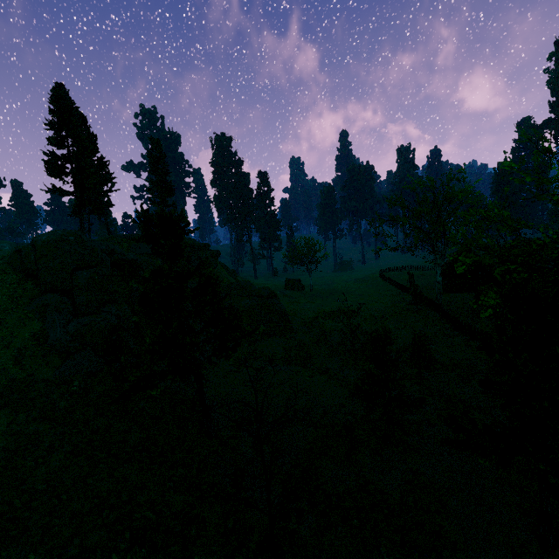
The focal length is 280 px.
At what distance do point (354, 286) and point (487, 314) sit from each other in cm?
5251

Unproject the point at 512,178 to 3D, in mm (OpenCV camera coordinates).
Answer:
(8985, -3894, 10789)

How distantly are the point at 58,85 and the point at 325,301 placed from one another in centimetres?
4134

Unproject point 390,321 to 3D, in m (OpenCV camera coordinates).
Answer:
(13.56, 5.16, 34.03)

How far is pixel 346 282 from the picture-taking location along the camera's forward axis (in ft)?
221

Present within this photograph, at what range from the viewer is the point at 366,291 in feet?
168

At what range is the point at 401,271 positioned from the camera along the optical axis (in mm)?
70062

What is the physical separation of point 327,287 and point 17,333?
5280 cm

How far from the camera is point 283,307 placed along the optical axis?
31516 mm

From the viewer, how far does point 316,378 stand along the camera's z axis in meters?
21.3

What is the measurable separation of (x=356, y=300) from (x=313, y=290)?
12877 millimetres

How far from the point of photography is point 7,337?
19500mm

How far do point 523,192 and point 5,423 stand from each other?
108929mm

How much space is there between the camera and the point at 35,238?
22578 millimetres

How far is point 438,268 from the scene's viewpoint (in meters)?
33.8

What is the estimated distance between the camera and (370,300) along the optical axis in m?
44.0

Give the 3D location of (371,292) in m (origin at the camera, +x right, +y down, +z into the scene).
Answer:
(16.45, 2.26, 49.91)
